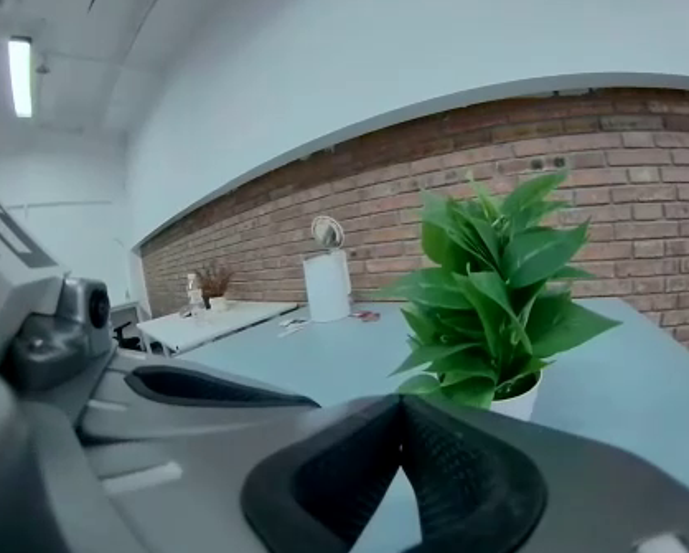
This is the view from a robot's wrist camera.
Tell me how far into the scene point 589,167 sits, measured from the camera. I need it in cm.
Somewhere near 47.2 cm.

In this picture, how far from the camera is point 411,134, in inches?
It's roughly 31.1 in from the lens.

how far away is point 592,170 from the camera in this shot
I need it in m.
Maybe 0.468 m.

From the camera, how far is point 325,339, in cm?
I'd say 66.1 cm.

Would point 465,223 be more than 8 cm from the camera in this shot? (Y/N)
Y

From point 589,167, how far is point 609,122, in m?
About 0.167 m.

